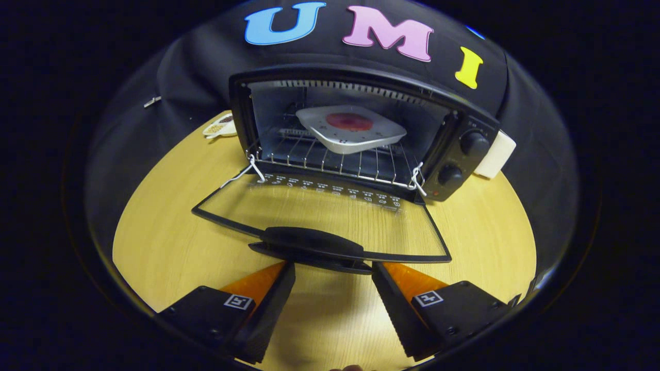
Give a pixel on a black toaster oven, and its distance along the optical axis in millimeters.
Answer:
(464, 120), 132 millimeters

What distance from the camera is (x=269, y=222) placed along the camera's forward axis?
0.21 m

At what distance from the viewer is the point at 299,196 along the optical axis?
24.7 cm

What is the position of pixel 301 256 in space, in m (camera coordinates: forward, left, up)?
(0.141, 0.030, -0.067)

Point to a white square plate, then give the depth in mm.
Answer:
(350, 135), 216 mm

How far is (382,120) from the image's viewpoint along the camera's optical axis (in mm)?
253

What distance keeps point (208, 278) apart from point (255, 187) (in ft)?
0.58

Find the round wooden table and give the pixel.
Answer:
(165, 216)

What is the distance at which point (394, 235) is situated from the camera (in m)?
0.21

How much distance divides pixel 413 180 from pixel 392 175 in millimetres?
31

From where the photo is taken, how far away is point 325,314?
0.448 ft

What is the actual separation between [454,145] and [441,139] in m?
0.02

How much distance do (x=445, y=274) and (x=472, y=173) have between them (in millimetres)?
351

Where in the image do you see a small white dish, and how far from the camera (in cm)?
[220,126], 37.0 cm

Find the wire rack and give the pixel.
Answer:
[330, 159]

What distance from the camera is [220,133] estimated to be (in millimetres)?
342

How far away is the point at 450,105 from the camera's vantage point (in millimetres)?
125

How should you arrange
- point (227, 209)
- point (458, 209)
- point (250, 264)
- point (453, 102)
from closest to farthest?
point (453, 102)
point (250, 264)
point (227, 209)
point (458, 209)

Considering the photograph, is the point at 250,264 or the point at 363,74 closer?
the point at 363,74

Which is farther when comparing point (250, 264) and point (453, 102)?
point (250, 264)

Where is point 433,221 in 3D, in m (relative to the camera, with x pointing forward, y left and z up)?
(0.229, -0.155, -0.052)

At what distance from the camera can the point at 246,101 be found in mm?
159
